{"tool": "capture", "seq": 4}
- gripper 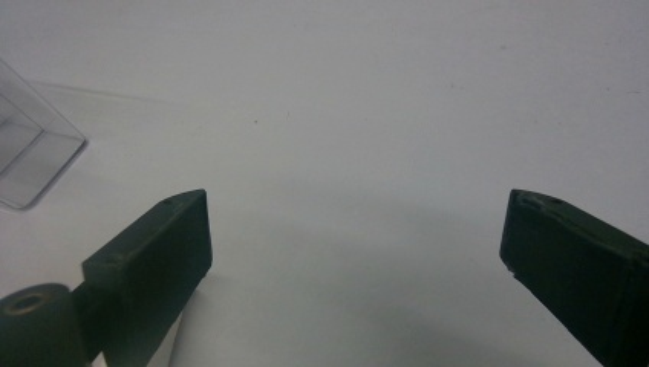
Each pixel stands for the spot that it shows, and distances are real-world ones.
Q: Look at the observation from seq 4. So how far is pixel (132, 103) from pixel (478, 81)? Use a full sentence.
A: A straight line from pixel (132, 103) to pixel (478, 81) would be 24.7 cm long.
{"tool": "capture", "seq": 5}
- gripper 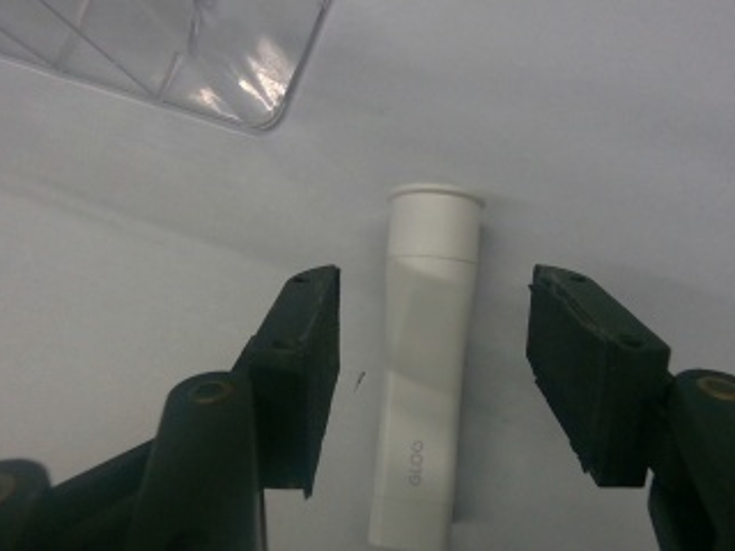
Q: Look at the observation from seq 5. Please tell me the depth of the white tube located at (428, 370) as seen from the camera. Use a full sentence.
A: The white tube located at (428, 370) sits 13.1 cm from the camera.
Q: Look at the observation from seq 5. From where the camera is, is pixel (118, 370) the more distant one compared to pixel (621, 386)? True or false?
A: true
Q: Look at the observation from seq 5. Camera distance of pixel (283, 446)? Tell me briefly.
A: The distance from the camera to pixel (283, 446) is 7.3 cm.
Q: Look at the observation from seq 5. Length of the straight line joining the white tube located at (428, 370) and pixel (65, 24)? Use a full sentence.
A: The direct distance between the white tube located at (428, 370) and pixel (65, 24) works out to 18.1 cm.
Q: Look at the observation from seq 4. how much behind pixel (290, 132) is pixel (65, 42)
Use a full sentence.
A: Taking pixel (290, 132) as the reference, pixel (65, 42) is farther away by 11.4 cm.
